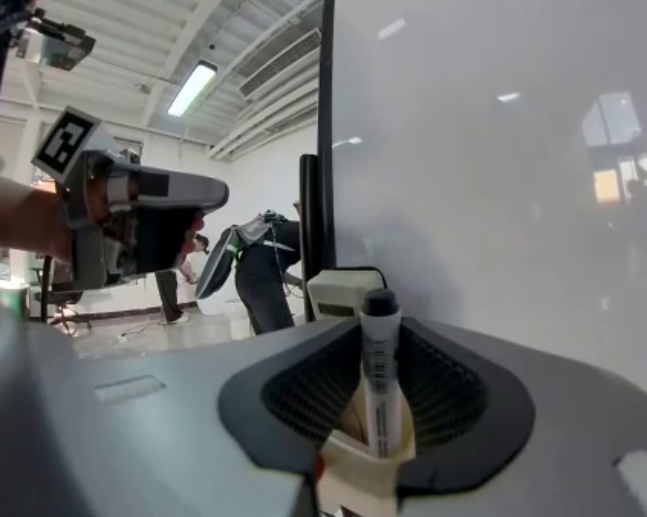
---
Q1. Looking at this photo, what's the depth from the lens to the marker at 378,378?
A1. Around 10.8 cm.

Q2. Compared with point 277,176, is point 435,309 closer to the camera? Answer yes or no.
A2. Yes.

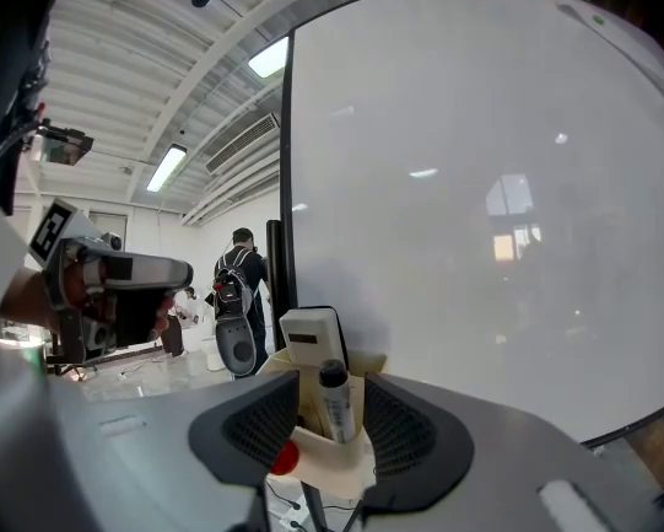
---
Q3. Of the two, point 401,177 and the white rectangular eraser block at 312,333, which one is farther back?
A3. Point 401,177.

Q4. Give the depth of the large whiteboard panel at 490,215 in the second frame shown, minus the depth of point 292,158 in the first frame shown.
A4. -286.3 cm.

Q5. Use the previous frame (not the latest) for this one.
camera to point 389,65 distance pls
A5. Around 16.9 cm.

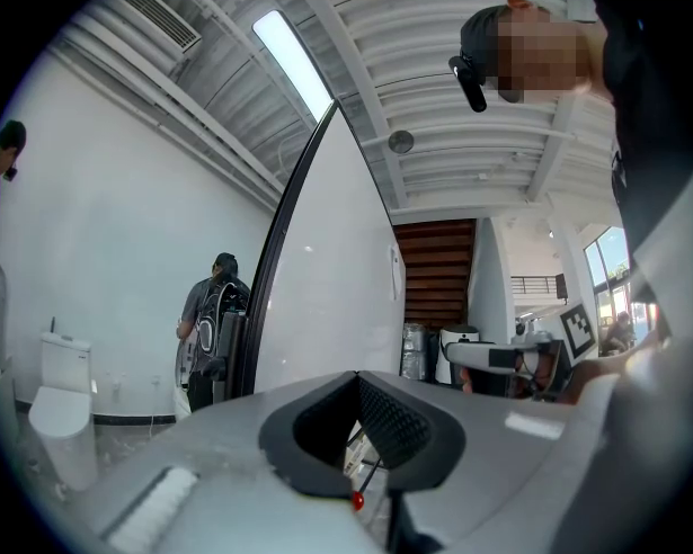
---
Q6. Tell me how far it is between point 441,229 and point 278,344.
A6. Around 252.7 cm.

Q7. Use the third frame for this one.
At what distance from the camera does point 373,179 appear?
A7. Around 61.5 cm.

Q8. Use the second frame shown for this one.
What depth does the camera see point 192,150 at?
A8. Around 191.9 cm.

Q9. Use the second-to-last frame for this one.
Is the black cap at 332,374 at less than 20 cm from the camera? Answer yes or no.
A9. Yes.

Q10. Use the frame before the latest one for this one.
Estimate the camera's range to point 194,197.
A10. Around 306.8 cm.

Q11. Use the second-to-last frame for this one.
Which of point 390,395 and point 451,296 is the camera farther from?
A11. Point 451,296.

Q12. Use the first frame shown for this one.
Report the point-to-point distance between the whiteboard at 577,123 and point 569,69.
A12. Around 4.6 cm.

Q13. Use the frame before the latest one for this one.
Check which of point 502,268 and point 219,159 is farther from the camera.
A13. Point 219,159.

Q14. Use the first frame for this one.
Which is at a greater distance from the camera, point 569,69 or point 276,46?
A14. Point 276,46.

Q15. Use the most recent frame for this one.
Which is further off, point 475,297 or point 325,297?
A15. Point 475,297.

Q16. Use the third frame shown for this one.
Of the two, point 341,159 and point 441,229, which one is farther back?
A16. Point 441,229.

